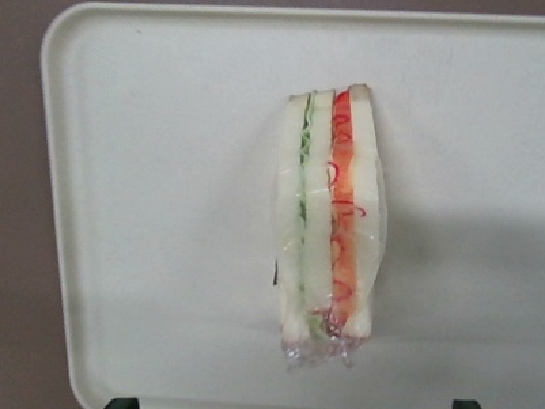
Depth-wise, how much farther is the spot at <22, 298> than the spot at <262, 76>?
Answer: 59 millimetres
in the picture how much farther away the spot at <50, 137> is than the spot at <435, 42>
Answer: 45 millimetres
how far apart the spot at <22, 298> and the spot at <204, 254>
Answer: 130 millimetres
